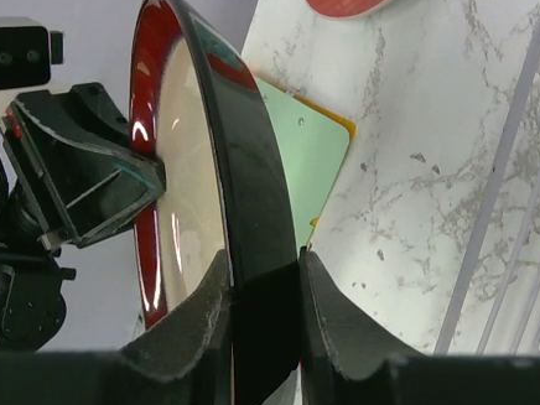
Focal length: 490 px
| the spot at (6,119) camera range | 30.0 centimetres. |
| the spot at (287,45) camera range | 57.7 centimetres. |
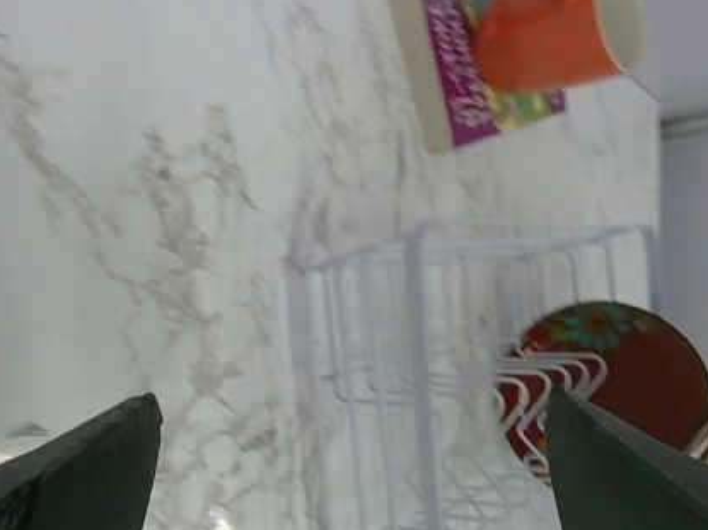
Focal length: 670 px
| the spot at (77,433) camera range | 11.5 centimetres. |
| the spot at (212,314) camera range | 35.6 centimetres. |
